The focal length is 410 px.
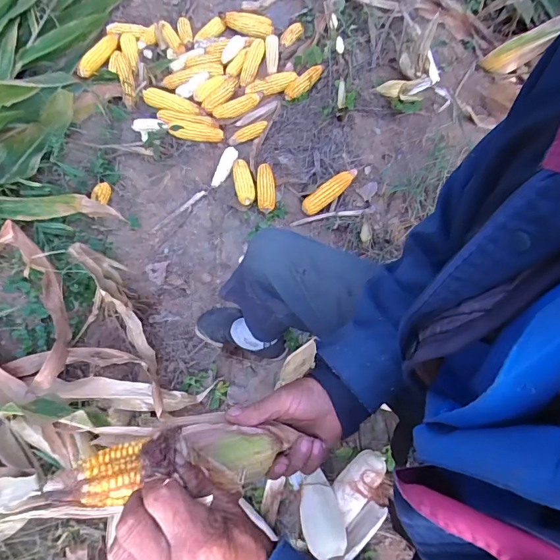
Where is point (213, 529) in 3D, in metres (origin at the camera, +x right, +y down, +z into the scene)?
(-0.043, 0.159, 0.263)

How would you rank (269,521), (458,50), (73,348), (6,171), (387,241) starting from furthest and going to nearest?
(458,50), (6,171), (387,241), (73,348), (269,521)

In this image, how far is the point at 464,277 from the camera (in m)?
0.25

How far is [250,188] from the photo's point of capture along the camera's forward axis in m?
1.26

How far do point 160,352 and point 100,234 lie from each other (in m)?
0.44

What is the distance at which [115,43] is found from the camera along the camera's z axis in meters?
1.62

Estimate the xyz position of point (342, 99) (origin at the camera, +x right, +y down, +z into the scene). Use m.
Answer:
(0.196, -0.561, 1.289)

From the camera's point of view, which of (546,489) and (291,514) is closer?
(546,489)

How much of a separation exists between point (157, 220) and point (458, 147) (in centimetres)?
89.1

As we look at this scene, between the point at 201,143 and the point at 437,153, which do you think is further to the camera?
the point at 201,143

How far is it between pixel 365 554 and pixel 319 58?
147.3 centimetres

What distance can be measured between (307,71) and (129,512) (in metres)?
1.50

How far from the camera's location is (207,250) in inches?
48.14

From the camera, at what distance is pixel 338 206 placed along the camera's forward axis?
119.5 cm

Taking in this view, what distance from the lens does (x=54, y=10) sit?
1.58 m

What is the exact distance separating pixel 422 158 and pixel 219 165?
0.62m

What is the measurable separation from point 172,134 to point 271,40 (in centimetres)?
59.1

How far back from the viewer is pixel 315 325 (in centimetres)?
59.4

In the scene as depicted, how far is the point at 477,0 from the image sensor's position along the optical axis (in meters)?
1.48

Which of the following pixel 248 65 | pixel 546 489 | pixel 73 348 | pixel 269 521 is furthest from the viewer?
pixel 248 65

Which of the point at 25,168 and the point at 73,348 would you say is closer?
the point at 73,348

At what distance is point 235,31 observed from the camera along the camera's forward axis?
1.66 meters

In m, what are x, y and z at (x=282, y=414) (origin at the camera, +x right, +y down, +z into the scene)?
(0.003, 0.136, 0.417)
